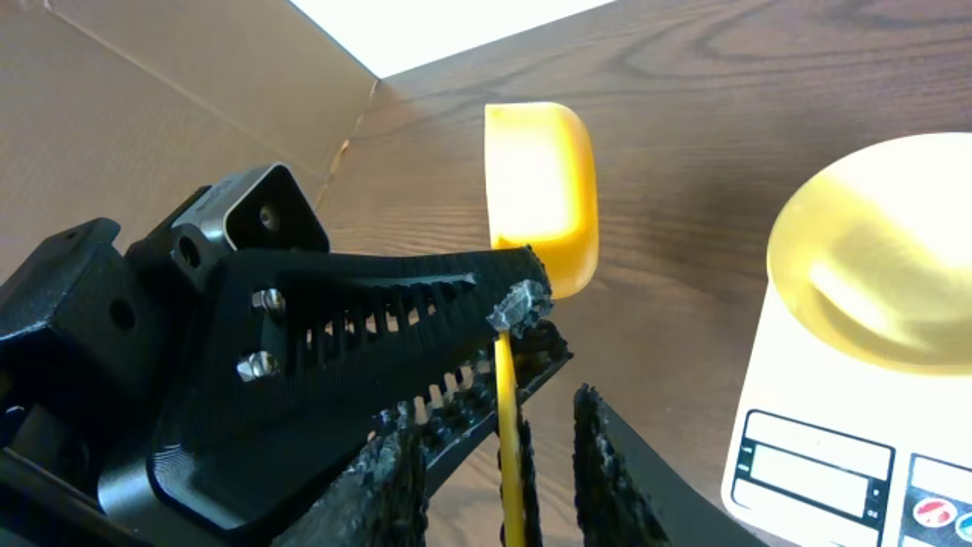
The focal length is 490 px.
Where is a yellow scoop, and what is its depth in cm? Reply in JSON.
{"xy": [541, 184], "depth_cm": 12.9}
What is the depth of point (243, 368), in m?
0.087
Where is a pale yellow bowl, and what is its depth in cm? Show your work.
Position in the image: (869, 257)
Endpoints: (869, 148), (869, 362)
Size in the image = 362 − 148 = 214 px
Real size ≈ 10.7 cm
Distance from the camera = focal length × real size / size in the image = 490 × 10.7 / 214 = 24.5 cm
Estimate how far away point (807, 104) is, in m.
0.365
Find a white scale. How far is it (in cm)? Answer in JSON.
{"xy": [848, 462], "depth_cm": 25.1}
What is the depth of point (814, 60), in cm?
37.5
